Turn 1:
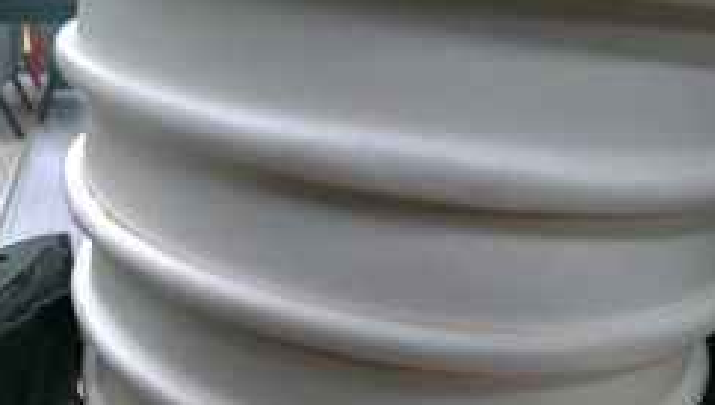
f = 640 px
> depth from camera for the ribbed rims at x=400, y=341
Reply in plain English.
It's about 48mm away.
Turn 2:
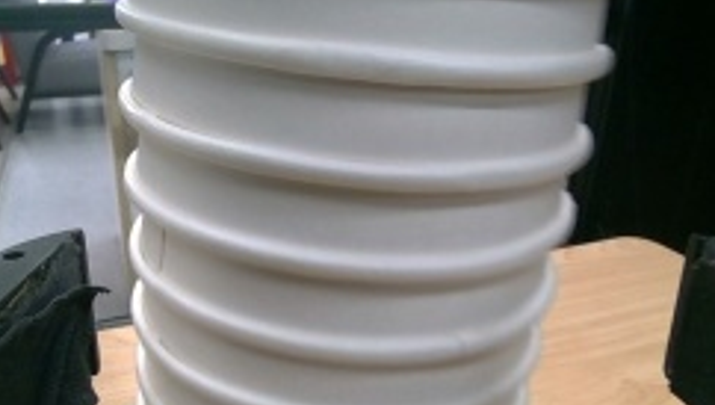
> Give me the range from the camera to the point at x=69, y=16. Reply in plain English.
That's 1008mm.
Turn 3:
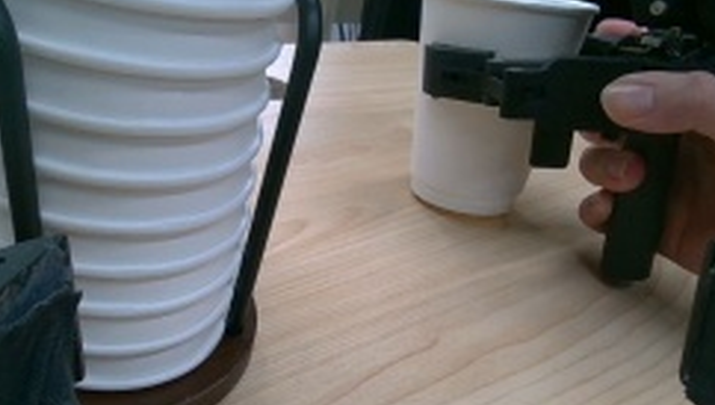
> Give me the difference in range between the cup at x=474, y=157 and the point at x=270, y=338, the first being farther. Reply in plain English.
by 100mm
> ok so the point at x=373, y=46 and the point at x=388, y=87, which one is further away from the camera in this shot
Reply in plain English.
Probably the point at x=373, y=46.
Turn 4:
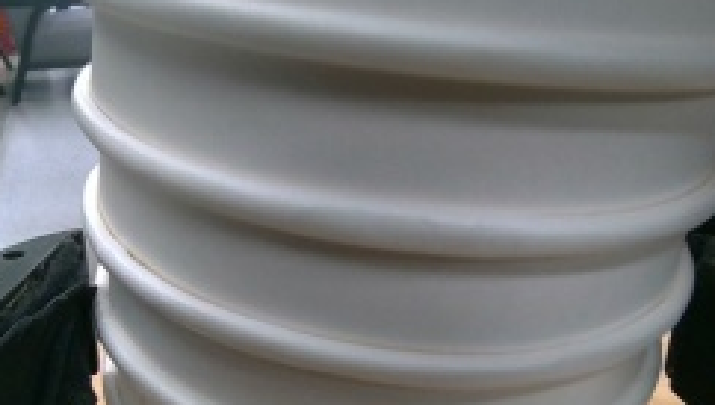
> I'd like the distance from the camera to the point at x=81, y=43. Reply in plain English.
The depth is 3178mm.
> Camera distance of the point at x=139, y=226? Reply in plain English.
The depth is 63mm.
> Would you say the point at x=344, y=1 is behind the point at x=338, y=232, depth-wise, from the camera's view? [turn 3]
yes
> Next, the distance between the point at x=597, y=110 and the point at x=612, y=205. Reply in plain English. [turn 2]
It's about 225mm.
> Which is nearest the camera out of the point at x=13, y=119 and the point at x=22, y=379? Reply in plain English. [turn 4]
The point at x=22, y=379 sits closer.
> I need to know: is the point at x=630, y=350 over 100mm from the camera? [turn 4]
no
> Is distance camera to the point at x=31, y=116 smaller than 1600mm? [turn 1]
no
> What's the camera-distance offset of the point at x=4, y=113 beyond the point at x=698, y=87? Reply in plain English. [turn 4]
It's 2998mm deeper.
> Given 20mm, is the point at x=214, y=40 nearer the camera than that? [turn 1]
no
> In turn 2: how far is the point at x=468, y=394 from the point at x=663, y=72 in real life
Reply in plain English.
Looks like 1460mm.
